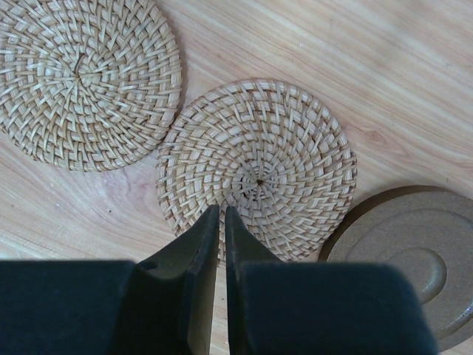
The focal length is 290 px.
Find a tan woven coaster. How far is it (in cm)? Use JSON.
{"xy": [256, 147], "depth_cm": 15.0}
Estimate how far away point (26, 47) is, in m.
0.138
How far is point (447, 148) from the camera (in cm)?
15.6
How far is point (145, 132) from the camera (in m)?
0.150
